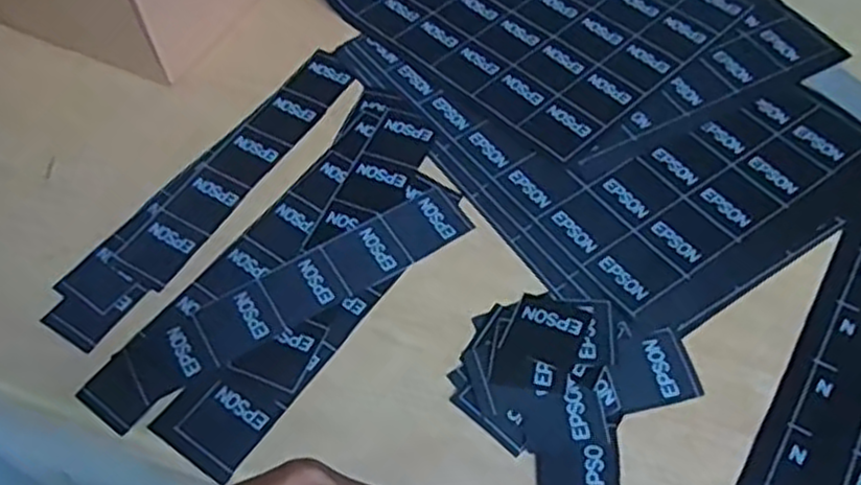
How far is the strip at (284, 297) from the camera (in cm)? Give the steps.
Edge pixels: (139, 387), (463, 213)
Real size ≈ 20.7 cm
Apparent size = sqrt((463 - 139)^2 + (387 - 213)^2) = 368 px
Focal length ≈ 780 px
Depth = focal length * real size / apparent size = 780 * 20.7 / 368 = 43.9 cm
